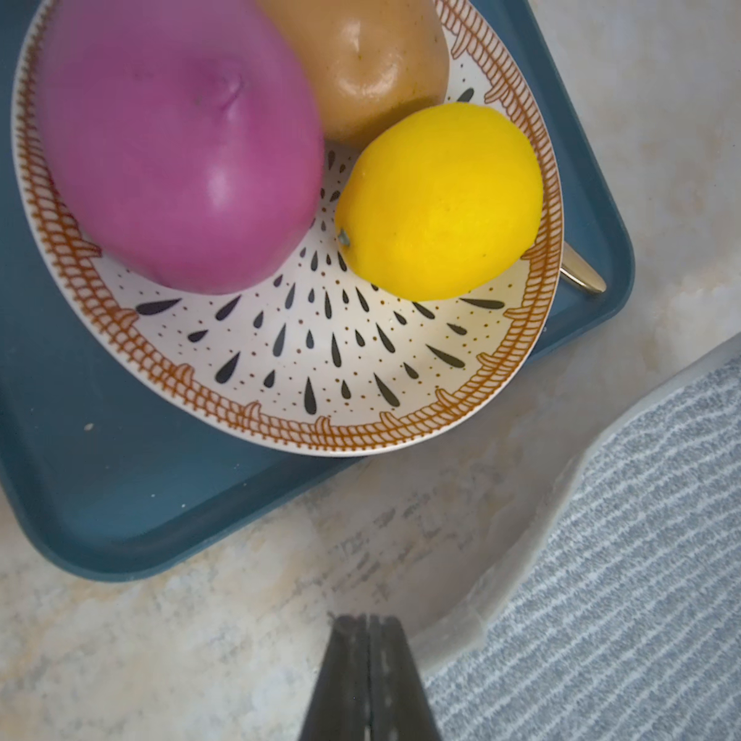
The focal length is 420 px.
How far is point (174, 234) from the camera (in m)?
0.115
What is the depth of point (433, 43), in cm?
14.9
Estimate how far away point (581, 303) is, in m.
0.228
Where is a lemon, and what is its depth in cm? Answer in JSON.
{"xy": [441, 205], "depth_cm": 14.2}
